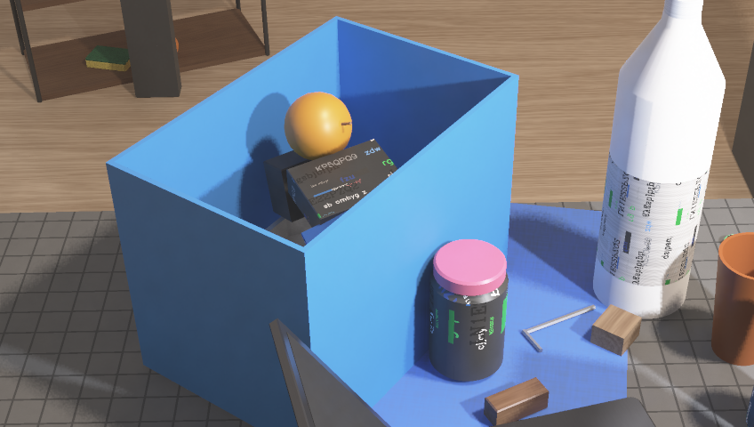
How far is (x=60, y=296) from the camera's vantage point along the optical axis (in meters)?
1.129

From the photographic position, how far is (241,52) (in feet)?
9.703

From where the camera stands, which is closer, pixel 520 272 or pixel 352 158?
pixel 352 158

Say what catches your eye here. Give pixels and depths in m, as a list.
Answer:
- hex key (551, 323): 1.080 m

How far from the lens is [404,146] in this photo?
1.138m

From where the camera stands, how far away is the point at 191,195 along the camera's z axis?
1.014 m

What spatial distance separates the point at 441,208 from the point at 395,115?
17.4 cm

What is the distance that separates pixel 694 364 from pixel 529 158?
1558 mm

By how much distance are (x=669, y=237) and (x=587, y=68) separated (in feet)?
6.302

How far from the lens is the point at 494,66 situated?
2908mm

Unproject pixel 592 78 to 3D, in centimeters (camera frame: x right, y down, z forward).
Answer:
(52.8, -33.0, 285.2)

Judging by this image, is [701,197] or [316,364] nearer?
[316,364]

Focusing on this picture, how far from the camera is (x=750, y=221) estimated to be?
1.207 meters

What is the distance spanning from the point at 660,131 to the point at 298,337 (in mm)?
347

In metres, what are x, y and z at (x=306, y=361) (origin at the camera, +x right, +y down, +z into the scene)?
(-0.051, 0.106, 0.837)

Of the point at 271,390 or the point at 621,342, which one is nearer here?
the point at 271,390

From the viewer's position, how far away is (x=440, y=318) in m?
0.989

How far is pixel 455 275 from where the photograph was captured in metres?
0.963
